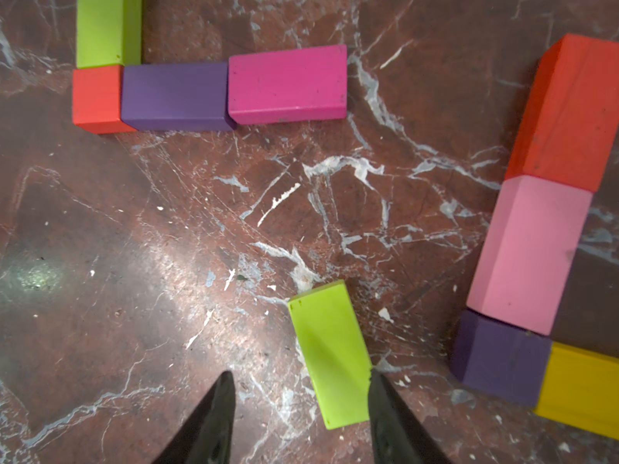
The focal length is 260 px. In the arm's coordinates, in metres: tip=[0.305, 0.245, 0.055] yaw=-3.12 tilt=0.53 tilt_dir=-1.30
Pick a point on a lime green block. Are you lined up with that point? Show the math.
Lime green block: pixel (322, 313)
Where the gripper would land: (310, 348)
Offset right in the picture ≈ 0.006 m
Offset up in the picture ≈ 0.016 m
Picture right, in the arm's axes = (cos(yaw), sin(yaw)) = (cos(-3.12), sin(-3.12)) = (-1.000, -0.022)
Picture up, in the arm's axes = (-sin(yaw), cos(yaw)) = (0.022, -1.000)
Move = offset right * picture right + offset up * picture up = 0.006 * (-1.000, -0.022) + 0.016 * (0.022, -1.000) = (-0.006, -0.016) m
Target = tip + move = (0.305, 0.245) + (-0.006, -0.016) = (0.299, 0.229) m
Length of the move = sqrt((-0.006)^2 + (-0.016)^2) = 0.017 m
Lined up (within 0.02 m)? 0.017 < 0.02, so yes
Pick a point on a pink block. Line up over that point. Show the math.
Pink block: pixel (283, 86)
Where the gripper would land: (310, 348)
Offset right in the picture ≈ -0.013 m
Offset up in the picture ≈ 0.120 m
Picture right, in the arm's axes = (cos(yaw), sin(yaw)) = (cos(-3.12), sin(-3.12)) = (-1.000, -0.022)
Picture up, in the arm's axes = (-sin(yaw), cos(yaw)) = (0.022, -1.000)
Move = offset right * picture right + offset up * picture up = -0.013 * (-1.000, -0.022) + 0.120 * (0.022, -1.000) = (0.016, -0.120) m
Target = tip + move = (0.305, 0.245) + (0.016, -0.120) = (0.321, 0.125) m
Length of the move = sqrt(0.016^2 + (-0.120)^2) = 0.121 m
Already lined up (within 0.02 m)? 0.121 >= 0.02, so no
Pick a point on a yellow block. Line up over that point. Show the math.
Yellow block: pixel (606, 395)
Where the gripper would land: (310, 348)
Offset right in the picture ≈ 0.127 m
Offset up in the picture ≈ -0.012 m
Picture right, in the arm's axes = (cos(yaw), sin(yaw)) = (cos(-3.12), sin(-3.12)) = (-1.000, -0.022)
Picture up, in the arm's axes = (-sin(yaw), cos(yaw)) = (0.022, -1.000)
Move = offset right * picture right + offset up * picture up = 0.127 * (-1.000, -0.022) + (-0.012) * (0.022, -1.000) = (-0.127, 0.009) m
Target = tip + move = (0.305, 0.245) + (-0.127, 0.009) = (0.178, 0.254) m
Length of the move = sqrt((-0.127)^2 + 0.009^2) = 0.127 m
Already lined up (within 0.02 m)? 0.127 >= 0.02, so no
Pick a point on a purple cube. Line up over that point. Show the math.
Purple cube: pixel (175, 97)
Where the gripper would land: (310, 348)
Offset right in the picture ≈ -0.072 m
Offset up in the picture ≈ 0.119 m
Picture right, in the arm's axes = (cos(yaw), sin(yaw)) = (cos(-3.12), sin(-3.12)) = (-1.000, -0.022)
Picture up, in the arm's axes = (-sin(yaw), cos(yaw)) = (0.022, -1.000)
Move = offset right * picture right + offset up * picture up = -0.072 * (-1.000, -0.022) + 0.119 * (0.022, -1.000) = (0.075, -0.117) m
Target = tip + move = (0.305, 0.245) + (0.075, -0.117) = (0.380, 0.128) m
Length of the move = sqrt(0.075^2 + (-0.117)^2) = 0.139 m
Already lined up (within 0.02 m)? 0.139 >= 0.02, so no
